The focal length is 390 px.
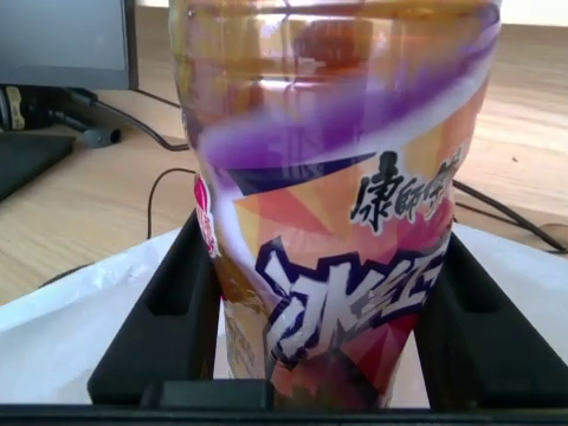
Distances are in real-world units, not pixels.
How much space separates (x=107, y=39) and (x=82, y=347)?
24.5 cm

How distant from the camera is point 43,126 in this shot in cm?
48.4

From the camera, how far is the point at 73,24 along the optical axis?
0.955 ft

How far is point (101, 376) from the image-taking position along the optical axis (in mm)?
65

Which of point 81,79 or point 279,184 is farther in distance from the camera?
point 81,79

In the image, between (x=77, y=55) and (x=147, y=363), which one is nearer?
(x=147, y=363)

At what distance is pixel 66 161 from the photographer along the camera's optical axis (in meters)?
0.418

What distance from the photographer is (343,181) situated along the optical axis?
64 mm

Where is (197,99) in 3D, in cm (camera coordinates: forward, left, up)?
(6.6, 1.5, 1.9)

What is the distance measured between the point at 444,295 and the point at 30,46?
0.351 meters

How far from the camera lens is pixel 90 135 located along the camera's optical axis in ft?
1.449

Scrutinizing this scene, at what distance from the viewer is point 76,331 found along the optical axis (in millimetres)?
135

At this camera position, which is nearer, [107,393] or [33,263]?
[107,393]

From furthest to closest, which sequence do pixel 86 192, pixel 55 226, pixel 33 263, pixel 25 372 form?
pixel 86 192 → pixel 55 226 → pixel 33 263 → pixel 25 372

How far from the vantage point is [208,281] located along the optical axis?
90mm

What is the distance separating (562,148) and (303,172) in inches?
13.88

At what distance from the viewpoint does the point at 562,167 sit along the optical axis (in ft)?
1.086

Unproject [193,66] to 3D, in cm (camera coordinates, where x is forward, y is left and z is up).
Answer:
(6.5, 1.5, 2.5)

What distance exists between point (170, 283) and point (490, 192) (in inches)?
13.96

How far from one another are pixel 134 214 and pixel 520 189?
34.8 centimetres

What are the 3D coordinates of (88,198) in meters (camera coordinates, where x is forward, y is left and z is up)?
(0.358, 0.182, 0.014)

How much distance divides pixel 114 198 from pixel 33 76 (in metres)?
0.117

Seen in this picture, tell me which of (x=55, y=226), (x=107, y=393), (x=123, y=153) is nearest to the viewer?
(x=107, y=393)
